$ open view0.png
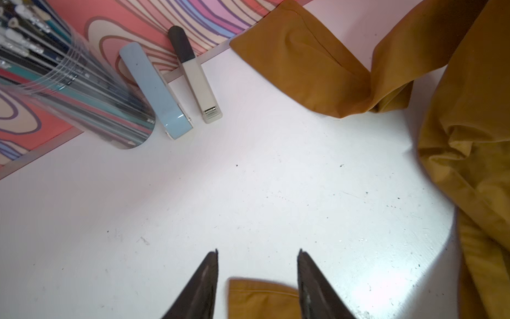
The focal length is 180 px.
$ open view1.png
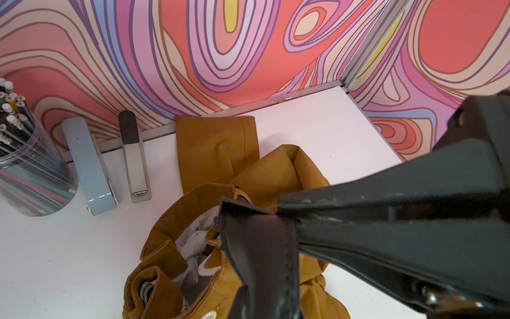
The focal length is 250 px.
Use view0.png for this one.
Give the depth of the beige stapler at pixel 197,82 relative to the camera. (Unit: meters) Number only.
0.296
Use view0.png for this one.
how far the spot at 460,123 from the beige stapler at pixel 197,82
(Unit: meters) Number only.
0.356
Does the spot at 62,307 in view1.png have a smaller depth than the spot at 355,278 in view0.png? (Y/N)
N
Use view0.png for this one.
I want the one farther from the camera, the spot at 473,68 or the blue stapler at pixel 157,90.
blue stapler at pixel 157,90
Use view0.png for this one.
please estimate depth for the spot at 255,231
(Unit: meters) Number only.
0.269
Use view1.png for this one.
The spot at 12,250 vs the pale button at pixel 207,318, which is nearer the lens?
pale button at pixel 207,318
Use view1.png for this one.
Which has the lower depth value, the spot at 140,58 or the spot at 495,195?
spot at 495,195
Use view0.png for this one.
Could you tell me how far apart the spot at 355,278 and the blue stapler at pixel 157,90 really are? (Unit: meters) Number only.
0.376
